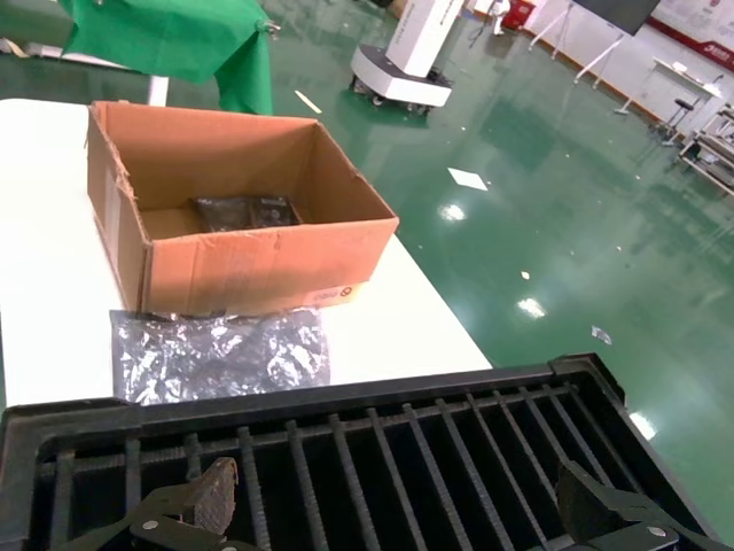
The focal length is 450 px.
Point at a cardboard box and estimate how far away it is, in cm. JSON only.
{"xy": [156, 157], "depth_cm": 60.7}
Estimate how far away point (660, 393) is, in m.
2.162
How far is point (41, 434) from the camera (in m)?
0.277
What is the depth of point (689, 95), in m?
6.224
